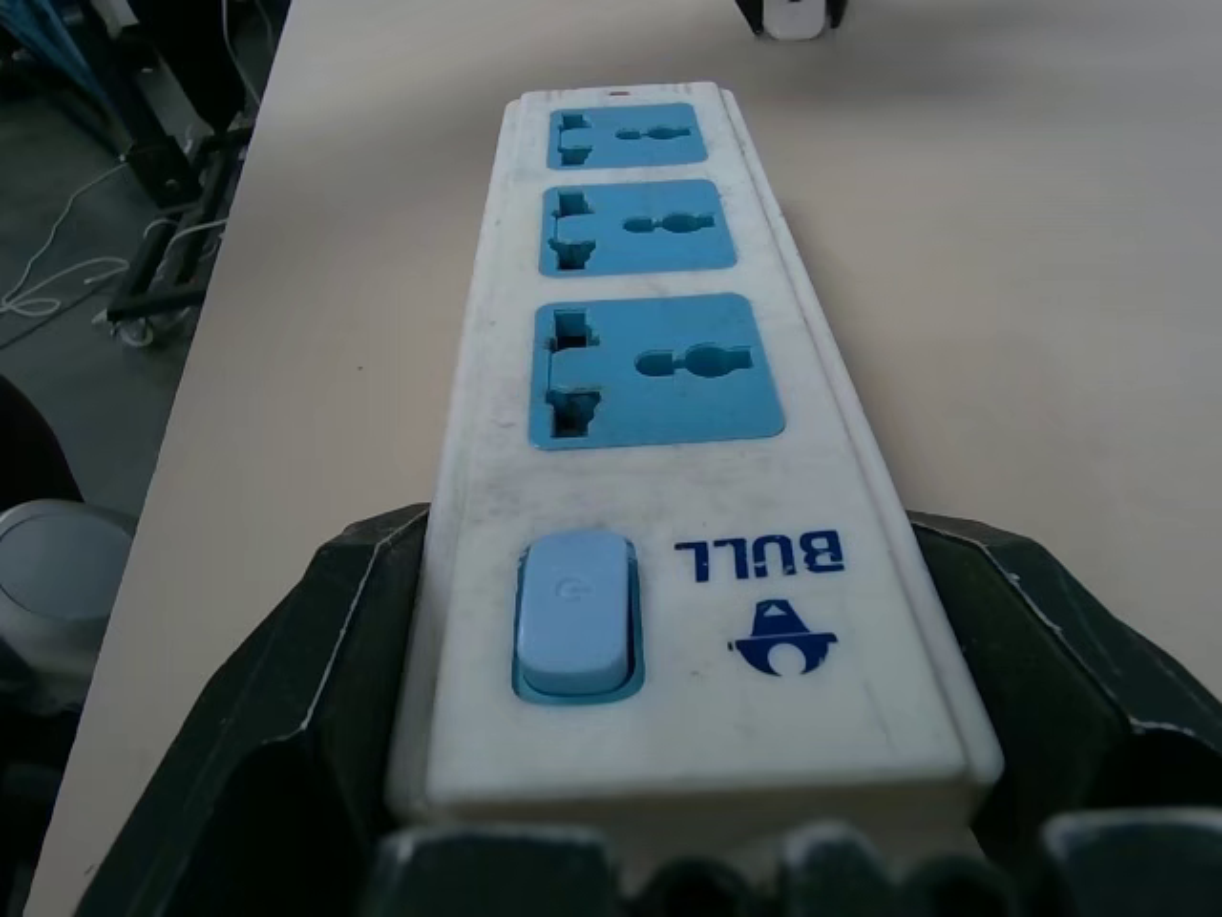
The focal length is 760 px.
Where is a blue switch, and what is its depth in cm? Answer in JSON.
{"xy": [579, 631], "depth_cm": 6.8}
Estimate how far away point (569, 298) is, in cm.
11.1
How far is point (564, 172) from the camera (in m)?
0.14
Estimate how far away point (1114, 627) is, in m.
0.06
